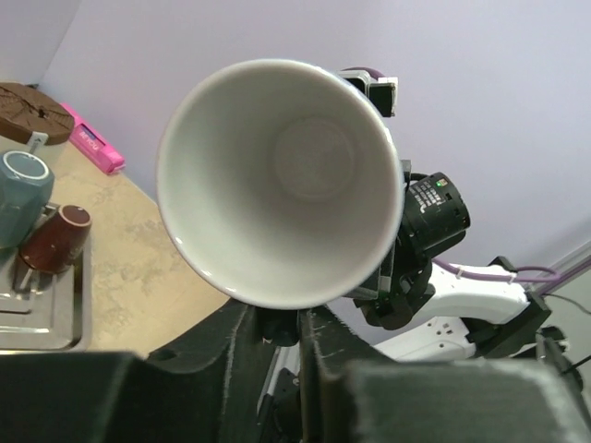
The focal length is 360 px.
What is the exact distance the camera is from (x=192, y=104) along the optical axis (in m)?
0.098

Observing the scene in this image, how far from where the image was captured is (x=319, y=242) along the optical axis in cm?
12.4

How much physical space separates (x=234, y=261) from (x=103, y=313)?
48.3cm

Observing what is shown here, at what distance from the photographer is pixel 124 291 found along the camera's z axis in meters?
0.555

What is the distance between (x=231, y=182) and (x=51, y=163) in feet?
1.909

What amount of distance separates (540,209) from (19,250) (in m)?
0.851

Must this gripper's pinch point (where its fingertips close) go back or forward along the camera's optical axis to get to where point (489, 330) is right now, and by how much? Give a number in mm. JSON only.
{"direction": "forward", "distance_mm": 332}

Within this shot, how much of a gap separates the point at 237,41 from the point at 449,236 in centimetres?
55.7

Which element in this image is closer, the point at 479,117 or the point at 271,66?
the point at 271,66

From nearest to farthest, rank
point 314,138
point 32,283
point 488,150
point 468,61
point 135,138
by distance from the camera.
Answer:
point 314,138, point 32,283, point 468,61, point 488,150, point 135,138

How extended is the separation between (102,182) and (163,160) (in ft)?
2.224

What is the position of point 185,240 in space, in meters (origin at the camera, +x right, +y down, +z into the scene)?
(-0.034, 0.005, 0.106)

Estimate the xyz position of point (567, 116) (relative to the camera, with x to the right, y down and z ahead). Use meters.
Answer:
(0.453, -0.183, 0.606)

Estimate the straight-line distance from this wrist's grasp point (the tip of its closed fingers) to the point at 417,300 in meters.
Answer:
0.239

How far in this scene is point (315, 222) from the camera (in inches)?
5.24

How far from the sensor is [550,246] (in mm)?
691

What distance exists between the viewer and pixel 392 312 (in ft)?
1.100

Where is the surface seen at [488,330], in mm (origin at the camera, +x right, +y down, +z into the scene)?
(252, 144, 481)

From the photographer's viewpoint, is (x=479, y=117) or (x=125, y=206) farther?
(x=125, y=206)

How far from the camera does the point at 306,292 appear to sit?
0.107m

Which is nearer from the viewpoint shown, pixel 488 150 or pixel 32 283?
pixel 32 283

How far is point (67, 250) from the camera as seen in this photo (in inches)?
18.88

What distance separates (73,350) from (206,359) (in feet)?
1.516

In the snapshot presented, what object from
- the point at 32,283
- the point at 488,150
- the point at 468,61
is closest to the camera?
the point at 32,283

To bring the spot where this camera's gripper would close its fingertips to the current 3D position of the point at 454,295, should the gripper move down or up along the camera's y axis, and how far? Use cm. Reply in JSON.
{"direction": "down", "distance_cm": 5.5}

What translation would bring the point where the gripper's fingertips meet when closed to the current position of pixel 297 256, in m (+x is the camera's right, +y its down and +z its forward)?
(0.007, -0.014, -0.027)

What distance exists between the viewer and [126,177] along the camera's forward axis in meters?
0.745
